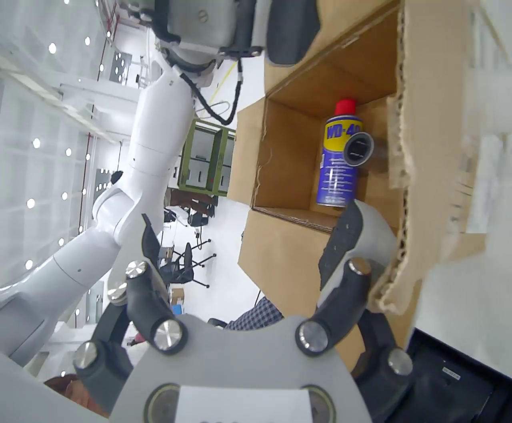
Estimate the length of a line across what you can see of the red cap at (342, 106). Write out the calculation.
Real size ≈ 3.6 cm
Edges: (335, 107), (355, 106)
Size in the image = sqrt((355 - 335)^2 + (107 - 106)^2) = 20 px
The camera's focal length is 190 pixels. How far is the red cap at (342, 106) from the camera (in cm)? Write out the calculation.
Depth = focal length * real size / size in the image = 190 * 3.6 / 20 = 34.2 cm
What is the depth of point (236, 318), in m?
1.96
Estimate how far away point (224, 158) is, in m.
2.17
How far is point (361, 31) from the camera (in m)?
0.20
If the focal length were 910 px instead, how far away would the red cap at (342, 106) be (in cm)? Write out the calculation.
Depth = focal length * real size / size in the image = 910 * 3.6 / 20 = 163.8 cm
